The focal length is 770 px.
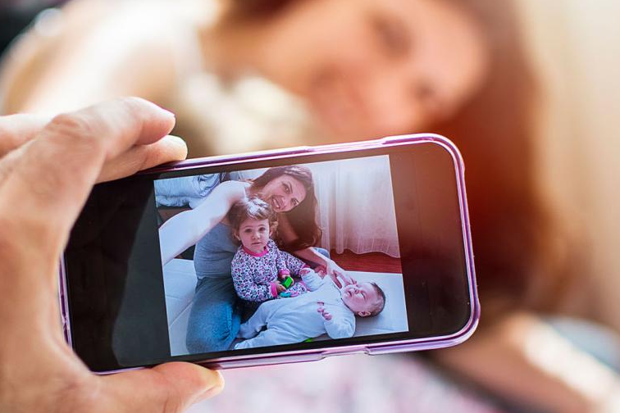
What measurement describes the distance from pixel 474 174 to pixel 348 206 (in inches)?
20.1

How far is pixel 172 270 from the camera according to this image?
0.40m

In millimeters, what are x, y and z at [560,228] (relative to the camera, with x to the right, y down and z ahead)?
(350, 31, 1104)

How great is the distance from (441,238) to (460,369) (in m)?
0.64

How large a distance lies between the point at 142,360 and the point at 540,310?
84 centimetres

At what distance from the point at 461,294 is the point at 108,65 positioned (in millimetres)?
425

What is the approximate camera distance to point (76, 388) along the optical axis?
37cm

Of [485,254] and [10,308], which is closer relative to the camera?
[10,308]

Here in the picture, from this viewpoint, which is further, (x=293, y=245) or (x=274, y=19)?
(x=274, y=19)

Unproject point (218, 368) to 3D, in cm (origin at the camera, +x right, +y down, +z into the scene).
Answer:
(-5, 9, 41)

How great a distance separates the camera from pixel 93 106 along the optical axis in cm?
38

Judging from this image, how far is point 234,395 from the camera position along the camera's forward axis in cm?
79

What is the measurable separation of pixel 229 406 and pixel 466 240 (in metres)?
0.44

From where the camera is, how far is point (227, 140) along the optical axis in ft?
1.90

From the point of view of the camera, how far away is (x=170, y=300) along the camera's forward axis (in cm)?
40

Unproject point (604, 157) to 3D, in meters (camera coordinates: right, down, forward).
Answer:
(0.46, -0.08, 1.24)

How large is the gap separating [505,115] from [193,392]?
2.12ft

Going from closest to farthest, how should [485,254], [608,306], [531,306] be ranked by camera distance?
1. [485,254]
2. [531,306]
3. [608,306]

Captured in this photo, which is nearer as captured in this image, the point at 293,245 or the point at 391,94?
the point at 293,245

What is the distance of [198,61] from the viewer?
0.84 m

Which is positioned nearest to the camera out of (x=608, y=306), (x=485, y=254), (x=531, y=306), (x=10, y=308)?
(x=10, y=308)

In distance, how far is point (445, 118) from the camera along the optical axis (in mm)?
854

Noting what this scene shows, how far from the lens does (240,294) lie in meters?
0.40
